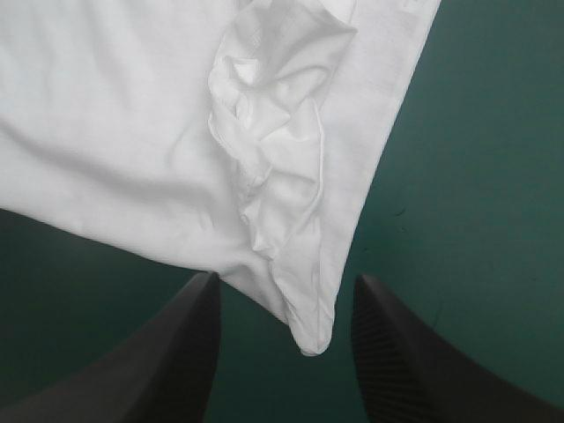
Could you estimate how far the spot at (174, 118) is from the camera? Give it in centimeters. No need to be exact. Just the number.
30

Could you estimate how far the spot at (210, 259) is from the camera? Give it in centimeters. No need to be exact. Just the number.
29

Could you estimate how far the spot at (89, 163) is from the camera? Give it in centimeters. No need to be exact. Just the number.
31

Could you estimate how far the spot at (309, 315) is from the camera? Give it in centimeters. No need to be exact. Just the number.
28

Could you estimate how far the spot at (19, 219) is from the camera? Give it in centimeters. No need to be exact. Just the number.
32

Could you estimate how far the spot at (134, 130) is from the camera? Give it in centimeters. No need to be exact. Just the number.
30

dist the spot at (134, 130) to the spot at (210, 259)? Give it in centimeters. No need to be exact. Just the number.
10

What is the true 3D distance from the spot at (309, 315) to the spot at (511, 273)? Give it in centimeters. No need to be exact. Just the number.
13

